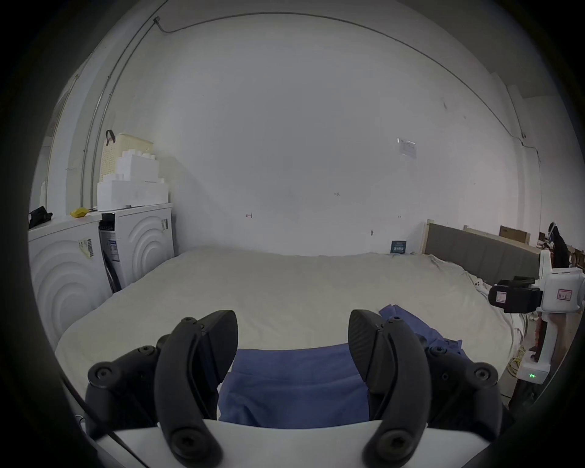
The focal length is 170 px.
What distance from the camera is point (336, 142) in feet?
3.834

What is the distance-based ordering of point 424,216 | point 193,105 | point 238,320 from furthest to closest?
point 424,216
point 193,105
point 238,320

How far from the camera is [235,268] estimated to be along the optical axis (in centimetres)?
88.2

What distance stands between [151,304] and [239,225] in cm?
85.1

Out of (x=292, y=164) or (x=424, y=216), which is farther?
(x=424, y=216)

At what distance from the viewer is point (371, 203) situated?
50.37 inches

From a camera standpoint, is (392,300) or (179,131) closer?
(392,300)

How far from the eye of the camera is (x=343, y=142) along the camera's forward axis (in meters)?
1.172

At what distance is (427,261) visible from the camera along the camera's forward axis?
1.066 meters

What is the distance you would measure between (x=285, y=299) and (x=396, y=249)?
3.955ft

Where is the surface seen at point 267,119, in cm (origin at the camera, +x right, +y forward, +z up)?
(-18.7, 109.6, 85.9)

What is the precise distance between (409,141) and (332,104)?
78.1 centimetres

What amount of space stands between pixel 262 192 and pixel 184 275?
0.763m

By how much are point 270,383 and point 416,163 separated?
180.4 centimetres

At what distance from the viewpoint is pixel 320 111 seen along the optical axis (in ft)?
3.637

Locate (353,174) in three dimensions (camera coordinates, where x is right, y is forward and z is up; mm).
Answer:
(462, 1226, 462)

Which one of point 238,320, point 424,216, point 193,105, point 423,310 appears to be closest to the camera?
point 238,320

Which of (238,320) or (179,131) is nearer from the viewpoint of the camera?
(238,320)

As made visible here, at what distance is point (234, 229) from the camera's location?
124.0cm

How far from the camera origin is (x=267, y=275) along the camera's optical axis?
2.752 ft

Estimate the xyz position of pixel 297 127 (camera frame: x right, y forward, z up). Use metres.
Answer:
(0.033, 1.125, 0.791)

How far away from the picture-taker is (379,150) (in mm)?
1199

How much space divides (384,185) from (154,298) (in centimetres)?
163.2
